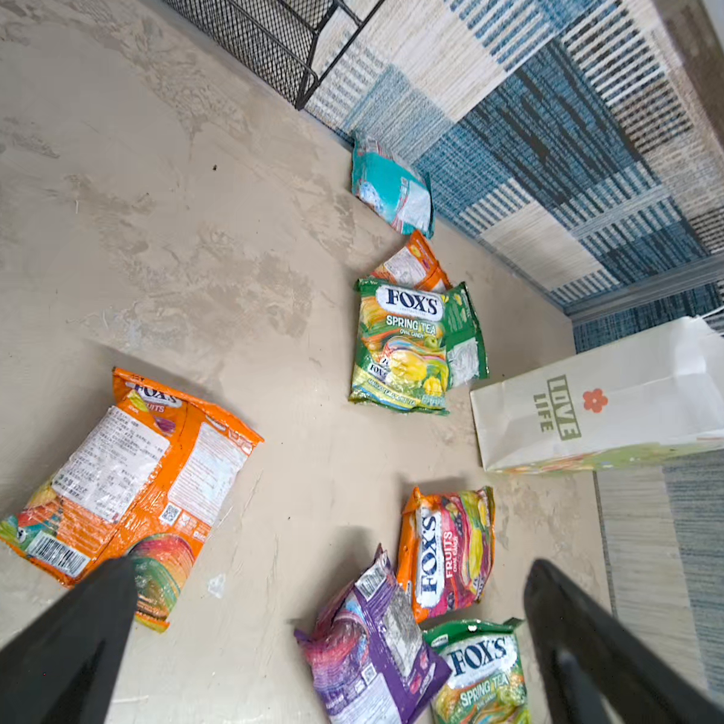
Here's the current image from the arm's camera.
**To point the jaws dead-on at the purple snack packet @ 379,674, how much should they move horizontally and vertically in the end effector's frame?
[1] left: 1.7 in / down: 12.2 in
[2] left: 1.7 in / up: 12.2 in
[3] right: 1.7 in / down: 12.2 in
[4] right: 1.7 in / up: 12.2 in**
3

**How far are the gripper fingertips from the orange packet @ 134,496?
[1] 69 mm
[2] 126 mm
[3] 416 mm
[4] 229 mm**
4

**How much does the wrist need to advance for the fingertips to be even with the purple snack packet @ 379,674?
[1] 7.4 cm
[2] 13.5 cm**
2

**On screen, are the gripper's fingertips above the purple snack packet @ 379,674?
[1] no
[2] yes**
2

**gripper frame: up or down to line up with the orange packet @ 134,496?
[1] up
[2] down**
2

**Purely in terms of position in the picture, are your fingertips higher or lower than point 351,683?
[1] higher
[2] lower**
1

